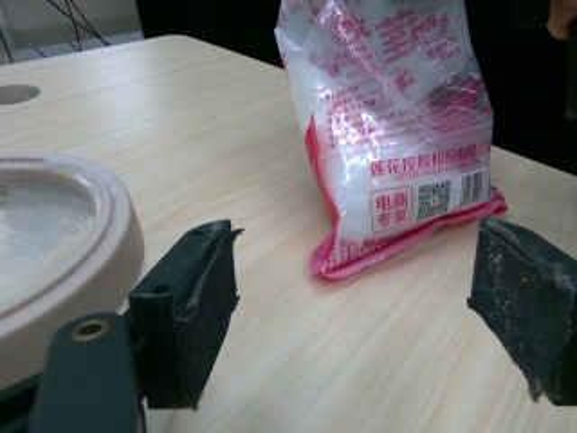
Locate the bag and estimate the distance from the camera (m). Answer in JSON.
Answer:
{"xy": [392, 116], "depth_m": 0.235}

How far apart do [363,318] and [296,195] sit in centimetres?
11.0

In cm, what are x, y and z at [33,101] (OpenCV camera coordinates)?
(-23.2, -10.5, 37.9)

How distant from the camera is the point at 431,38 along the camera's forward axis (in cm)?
23.9

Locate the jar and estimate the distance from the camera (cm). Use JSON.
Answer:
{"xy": [31, 235], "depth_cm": 13.5}

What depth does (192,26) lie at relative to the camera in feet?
4.163

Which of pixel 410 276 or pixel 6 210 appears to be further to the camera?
pixel 410 276

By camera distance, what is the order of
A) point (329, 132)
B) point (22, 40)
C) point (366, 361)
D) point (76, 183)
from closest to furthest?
point (76, 183) < point (366, 361) < point (329, 132) < point (22, 40)

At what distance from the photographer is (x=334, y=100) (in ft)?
0.767

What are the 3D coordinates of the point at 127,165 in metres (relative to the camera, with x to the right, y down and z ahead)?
(-0.119, -0.038, 0.302)

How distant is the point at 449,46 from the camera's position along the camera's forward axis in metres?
0.240

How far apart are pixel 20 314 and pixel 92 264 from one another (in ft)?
0.055

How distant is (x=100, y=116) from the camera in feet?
1.189

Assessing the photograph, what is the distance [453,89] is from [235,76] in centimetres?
28.3

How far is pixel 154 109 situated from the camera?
0.379 meters

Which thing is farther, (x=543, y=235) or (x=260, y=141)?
(x=260, y=141)

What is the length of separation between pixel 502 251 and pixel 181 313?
70 millimetres

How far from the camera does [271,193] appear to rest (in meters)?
0.279

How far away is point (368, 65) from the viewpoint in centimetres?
23.3
